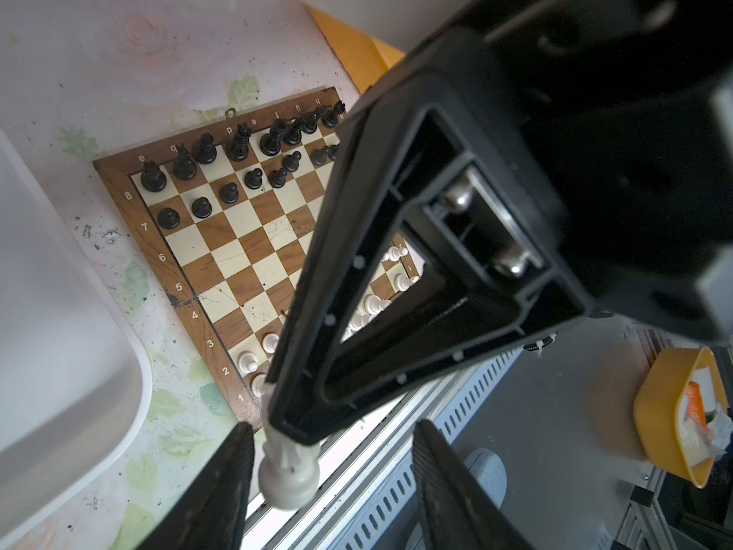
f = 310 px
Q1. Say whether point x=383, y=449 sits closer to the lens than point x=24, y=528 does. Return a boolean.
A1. False

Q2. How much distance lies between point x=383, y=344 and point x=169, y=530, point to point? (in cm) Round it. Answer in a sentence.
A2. I'd say 6 centimeters.

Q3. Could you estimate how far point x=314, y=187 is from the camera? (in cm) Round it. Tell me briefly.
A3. Roughly 31 centimeters from the viewpoint.

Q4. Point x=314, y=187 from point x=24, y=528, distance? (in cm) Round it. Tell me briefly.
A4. 29 centimeters or so.

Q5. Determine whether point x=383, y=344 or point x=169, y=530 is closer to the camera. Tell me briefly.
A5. Looks like point x=169, y=530.

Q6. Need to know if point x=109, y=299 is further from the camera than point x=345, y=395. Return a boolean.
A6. True

